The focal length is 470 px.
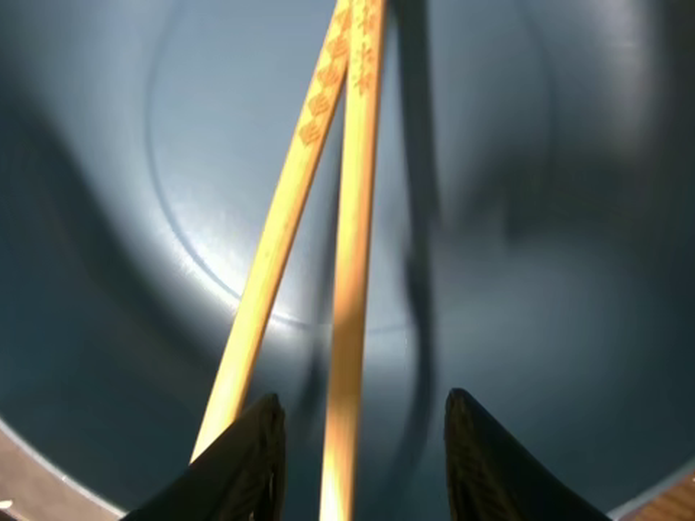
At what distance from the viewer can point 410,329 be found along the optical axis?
14.3 cm

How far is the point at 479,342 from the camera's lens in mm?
137

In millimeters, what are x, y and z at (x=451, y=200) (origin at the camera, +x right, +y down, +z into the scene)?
(29, -17, 132)

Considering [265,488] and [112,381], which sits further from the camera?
[112,381]

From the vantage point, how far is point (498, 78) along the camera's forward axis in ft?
0.40

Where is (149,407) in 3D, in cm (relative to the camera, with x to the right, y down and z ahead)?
(-5.4, 4.1, 13.0)

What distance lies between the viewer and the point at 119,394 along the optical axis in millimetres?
128

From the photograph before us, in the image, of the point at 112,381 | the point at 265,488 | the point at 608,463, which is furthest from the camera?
the point at 112,381

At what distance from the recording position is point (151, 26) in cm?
13.4

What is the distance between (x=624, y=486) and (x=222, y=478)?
0.08 m

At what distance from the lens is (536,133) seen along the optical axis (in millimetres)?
124

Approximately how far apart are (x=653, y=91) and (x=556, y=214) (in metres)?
0.04

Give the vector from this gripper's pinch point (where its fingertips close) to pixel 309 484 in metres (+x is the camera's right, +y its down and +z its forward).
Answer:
(-0.011, 0.027, 0.034)

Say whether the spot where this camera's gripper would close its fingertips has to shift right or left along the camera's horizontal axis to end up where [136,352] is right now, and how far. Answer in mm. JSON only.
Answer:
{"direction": "left", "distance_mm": 62}

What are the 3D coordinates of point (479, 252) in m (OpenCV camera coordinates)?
(0.038, -0.002, 0.134)

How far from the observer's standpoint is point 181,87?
13.7cm

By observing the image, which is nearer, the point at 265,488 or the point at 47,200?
the point at 265,488

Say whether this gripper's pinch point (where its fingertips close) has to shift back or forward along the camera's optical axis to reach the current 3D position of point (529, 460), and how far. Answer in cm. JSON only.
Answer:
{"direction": "back", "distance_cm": 3.0}

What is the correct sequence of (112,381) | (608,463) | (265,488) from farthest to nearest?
(112,381)
(608,463)
(265,488)

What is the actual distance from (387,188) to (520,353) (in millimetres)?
59

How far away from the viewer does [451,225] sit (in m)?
0.13

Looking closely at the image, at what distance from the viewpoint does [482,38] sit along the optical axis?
12.1cm

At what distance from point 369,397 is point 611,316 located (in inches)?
2.80

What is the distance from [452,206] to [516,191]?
0.02m

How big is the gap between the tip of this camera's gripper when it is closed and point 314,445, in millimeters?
48
